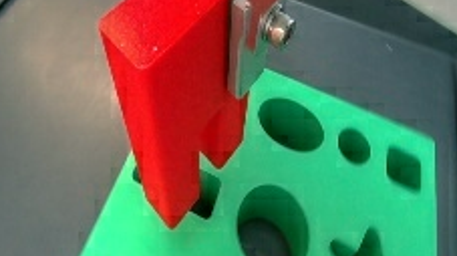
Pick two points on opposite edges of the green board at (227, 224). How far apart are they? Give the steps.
Physical size ≈ 25.0 cm
Opposite edges: (97, 224), (435, 224)
Apparent size = 435 − 97 = 338 px
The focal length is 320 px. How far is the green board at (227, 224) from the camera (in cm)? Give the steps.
Distance = focal length × physical size / apparent size = 320 × 25.0 / 338 = 23.7 cm
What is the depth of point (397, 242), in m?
0.225
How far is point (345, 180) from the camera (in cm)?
24.6
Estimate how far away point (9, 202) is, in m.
0.286
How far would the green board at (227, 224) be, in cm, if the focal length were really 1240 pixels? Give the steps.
Distance = focal length × physical size / apparent size = 1240 × 25.0 / 338 = 91.7 cm
